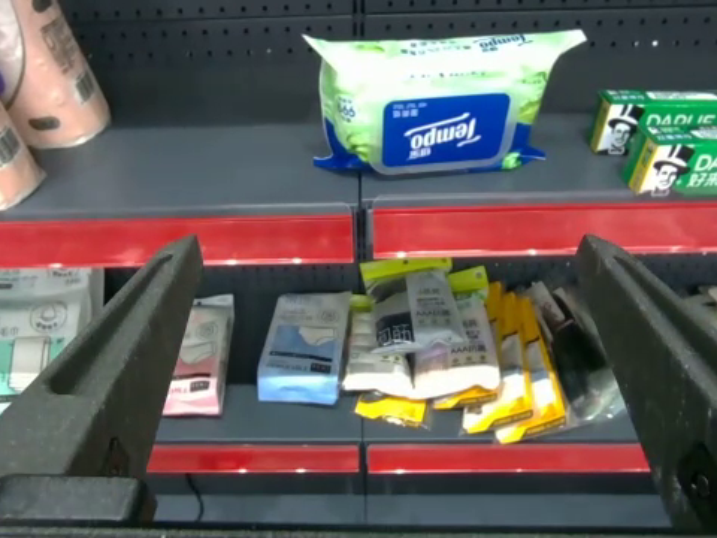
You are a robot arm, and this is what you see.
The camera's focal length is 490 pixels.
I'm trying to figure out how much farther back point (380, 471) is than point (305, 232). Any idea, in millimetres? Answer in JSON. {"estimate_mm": 313}
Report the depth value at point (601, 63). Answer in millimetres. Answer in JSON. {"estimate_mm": 584}
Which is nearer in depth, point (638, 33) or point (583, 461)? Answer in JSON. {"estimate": "point (638, 33)"}
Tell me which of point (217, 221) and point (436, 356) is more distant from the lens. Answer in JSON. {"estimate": "point (436, 356)"}
